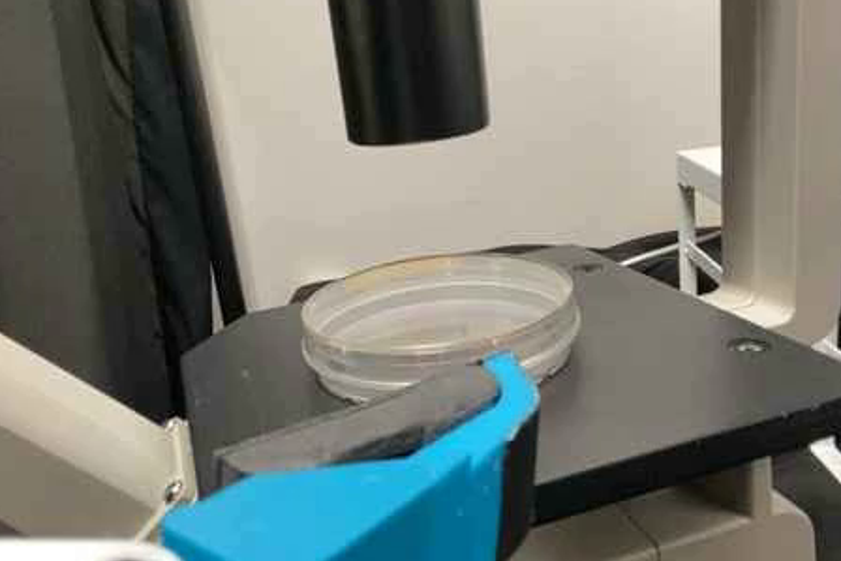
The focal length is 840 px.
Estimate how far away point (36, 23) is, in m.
0.74
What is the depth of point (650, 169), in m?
0.91
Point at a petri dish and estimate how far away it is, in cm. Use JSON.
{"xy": [391, 323], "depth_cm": 28.3}
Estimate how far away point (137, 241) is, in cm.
90.7
